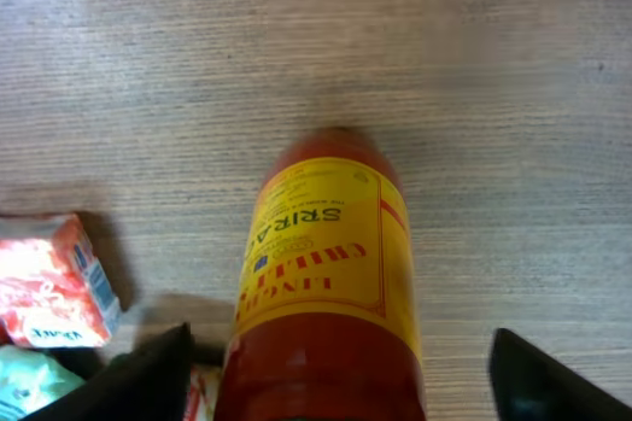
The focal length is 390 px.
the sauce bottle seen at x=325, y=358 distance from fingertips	1.3 cm
